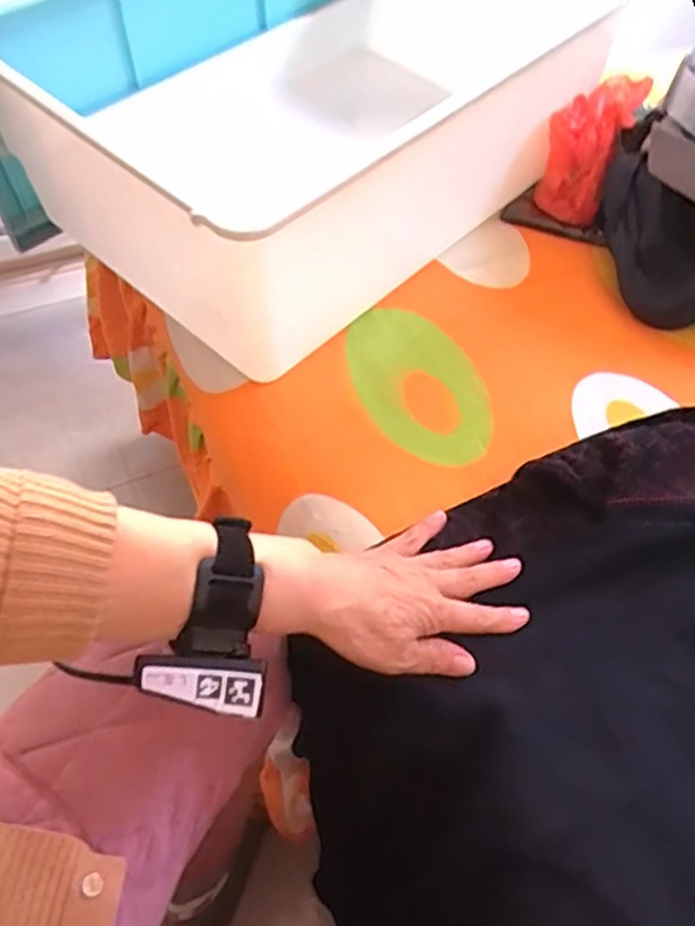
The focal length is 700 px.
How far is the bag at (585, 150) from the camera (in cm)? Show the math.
Edges: (622, 74), (557, 221)
True size: about 16.8 cm
Size in pixels = sqrt((622 - 557)^2 + (221 - 74)^2) = 161 px
Distance from the camera = focal length * true size / size in pixels = 700 * 16.8 / 161 = 73.0 cm
